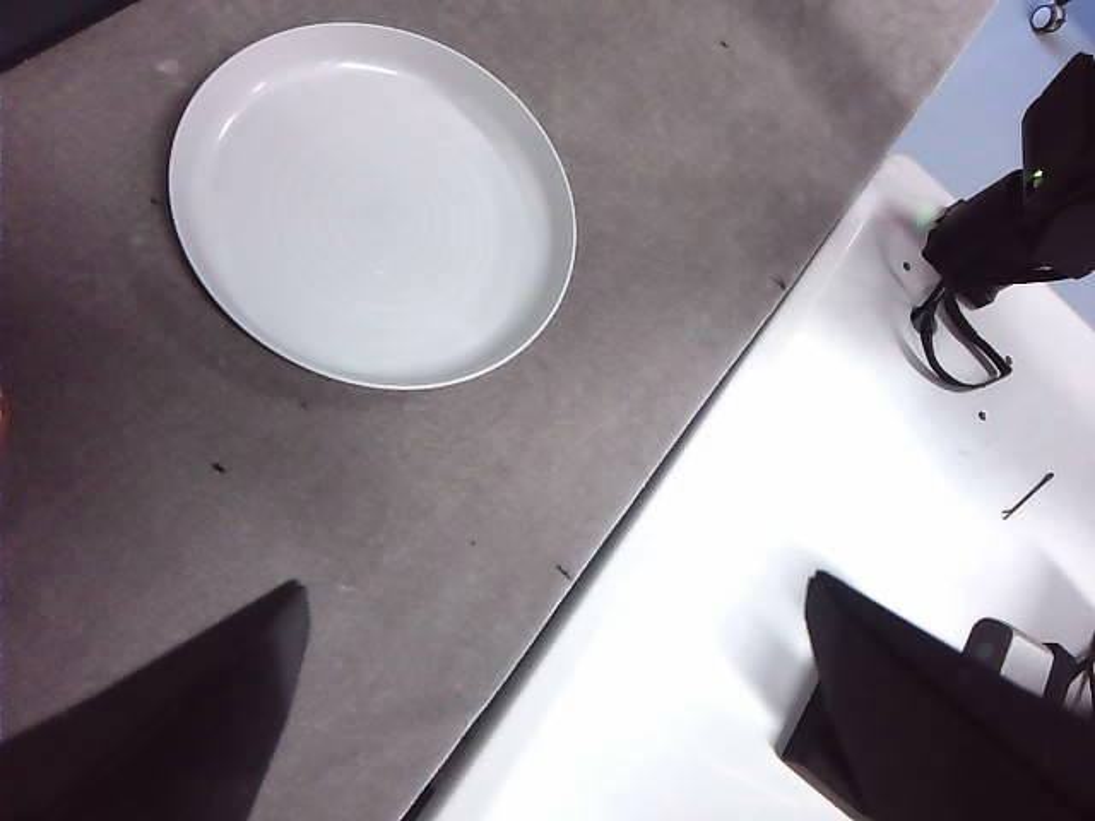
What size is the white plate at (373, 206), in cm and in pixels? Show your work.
Actual size ~ 18.7 cm
Edge pixels: (185, 112), (560, 299)
Apparent size = sqrt((560 - 185)**2 + (299 - 112)**2) = 419 px
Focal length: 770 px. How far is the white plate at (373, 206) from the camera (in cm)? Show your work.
Distance from the camera = focal length * actual size / apparent size = 770 * 18.7 / 419 = 34.4 cm
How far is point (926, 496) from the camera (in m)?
0.459
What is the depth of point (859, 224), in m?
0.498
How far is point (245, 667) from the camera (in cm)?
10.1
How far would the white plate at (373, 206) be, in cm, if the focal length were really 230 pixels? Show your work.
Distance from the camera = focal length * actual size / apparent size = 230 * 18.7 / 419 = 10.3 cm
